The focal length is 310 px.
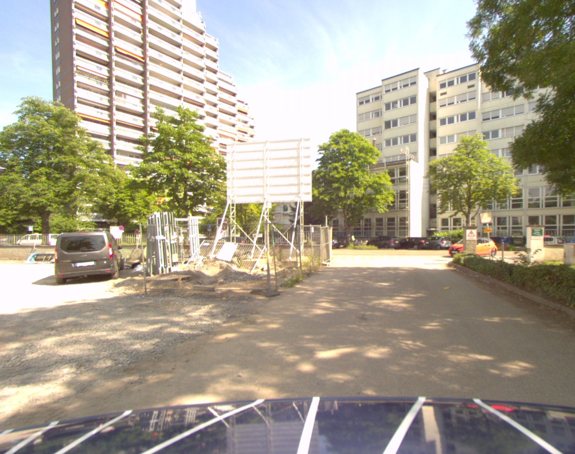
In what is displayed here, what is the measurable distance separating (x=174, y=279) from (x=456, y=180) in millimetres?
35193

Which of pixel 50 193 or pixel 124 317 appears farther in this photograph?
pixel 50 193

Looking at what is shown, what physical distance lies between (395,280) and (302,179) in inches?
327

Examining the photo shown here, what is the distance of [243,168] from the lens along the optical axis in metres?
18.4

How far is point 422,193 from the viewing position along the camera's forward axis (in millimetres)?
44656

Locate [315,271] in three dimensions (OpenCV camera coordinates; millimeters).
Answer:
(1344, 2034, 14053)

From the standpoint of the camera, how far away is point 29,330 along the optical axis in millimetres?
6534

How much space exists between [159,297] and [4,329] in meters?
3.15

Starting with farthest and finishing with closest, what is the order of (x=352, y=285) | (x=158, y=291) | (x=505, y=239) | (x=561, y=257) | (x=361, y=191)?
(x=505, y=239) > (x=361, y=191) > (x=561, y=257) > (x=352, y=285) > (x=158, y=291)

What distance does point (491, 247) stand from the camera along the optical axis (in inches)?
723

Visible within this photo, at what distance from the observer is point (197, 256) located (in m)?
18.3

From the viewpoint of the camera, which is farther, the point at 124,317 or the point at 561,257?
the point at 561,257

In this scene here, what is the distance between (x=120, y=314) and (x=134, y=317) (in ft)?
2.11

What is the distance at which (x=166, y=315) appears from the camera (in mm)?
7383

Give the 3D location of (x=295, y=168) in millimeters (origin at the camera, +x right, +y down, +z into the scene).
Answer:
(569, -3235, 17515)

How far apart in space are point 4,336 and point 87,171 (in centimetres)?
2369

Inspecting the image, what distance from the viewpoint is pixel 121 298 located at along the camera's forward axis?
9265 millimetres

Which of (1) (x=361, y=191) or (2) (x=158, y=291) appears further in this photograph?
(1) (x=361, y=191)

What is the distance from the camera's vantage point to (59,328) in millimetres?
6561

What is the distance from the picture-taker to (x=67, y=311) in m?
7.98

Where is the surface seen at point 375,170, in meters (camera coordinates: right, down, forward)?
(13.10, -8.26, 45.13)

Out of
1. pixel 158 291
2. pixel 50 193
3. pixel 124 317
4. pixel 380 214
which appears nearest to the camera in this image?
pixel 124 317

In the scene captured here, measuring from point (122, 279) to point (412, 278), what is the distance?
11.4 meters
